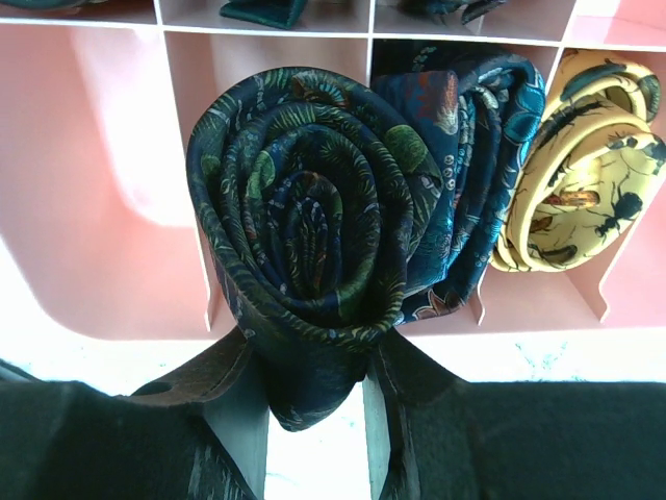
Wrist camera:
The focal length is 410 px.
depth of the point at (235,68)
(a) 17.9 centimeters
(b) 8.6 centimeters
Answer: (a) 17.9 centimeters
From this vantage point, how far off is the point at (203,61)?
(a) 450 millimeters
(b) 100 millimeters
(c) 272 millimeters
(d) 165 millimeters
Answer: (d) 165 millimeters
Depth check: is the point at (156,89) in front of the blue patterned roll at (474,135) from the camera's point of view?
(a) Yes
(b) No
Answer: (b) No
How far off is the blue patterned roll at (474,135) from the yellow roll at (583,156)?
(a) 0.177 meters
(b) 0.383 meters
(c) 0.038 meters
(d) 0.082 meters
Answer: (c) 0.038 meters
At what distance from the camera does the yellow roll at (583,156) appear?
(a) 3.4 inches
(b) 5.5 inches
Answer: (b) 5.5 inches
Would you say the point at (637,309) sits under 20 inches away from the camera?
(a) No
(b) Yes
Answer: (b) Yes
